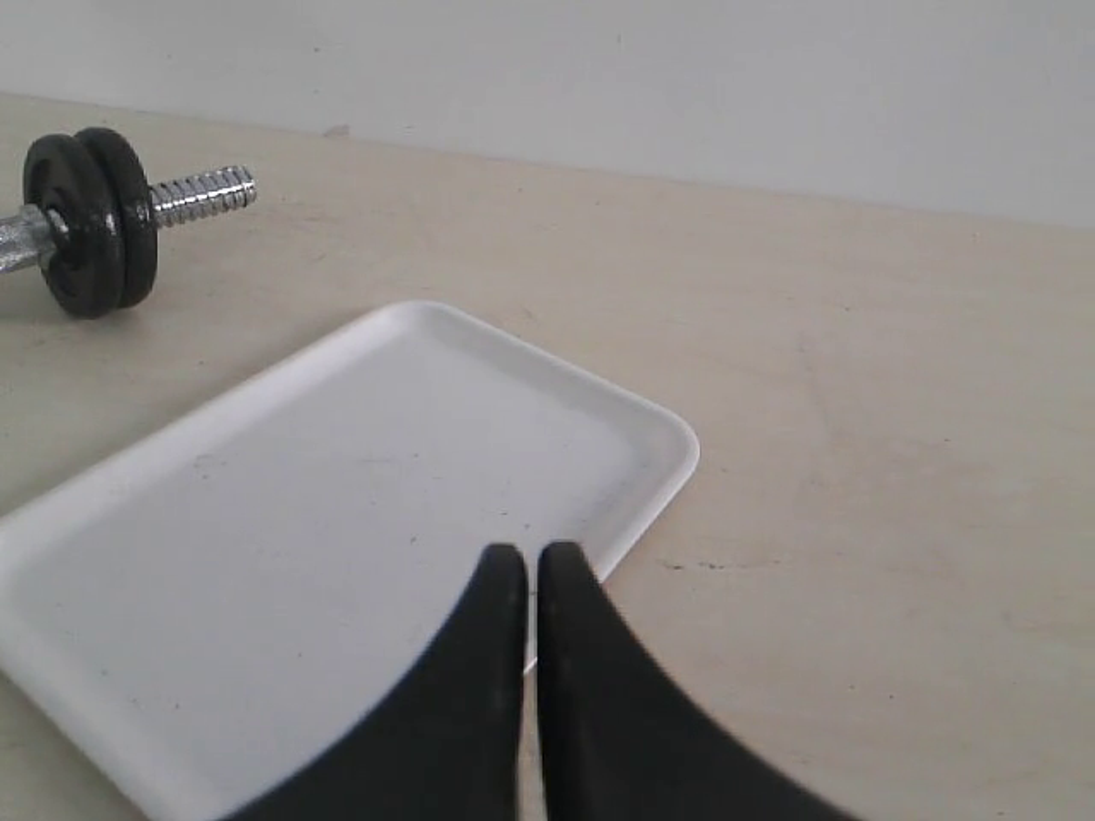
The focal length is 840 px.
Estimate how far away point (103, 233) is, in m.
0.401
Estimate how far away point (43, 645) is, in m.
0.289
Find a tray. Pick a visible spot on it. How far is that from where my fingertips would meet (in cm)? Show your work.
Where the fingertips would meet: at (541, 599), depth ≈ 12.0 cm
Tray: at (214, 597), depth ≈ 31.4 cm
Forward = object depth − fingertip depth = 31.4 − 12.0 = 19.4 cm
Right of the fingertips ≈ -12.1 cm
Down from the fingertips ≈ 5.0 cm
Straight-line distance = √(forward² + right² + down²) = √(19.4² + (-12.1)² + 5.0²) = 23.4 cm
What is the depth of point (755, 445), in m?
0.412
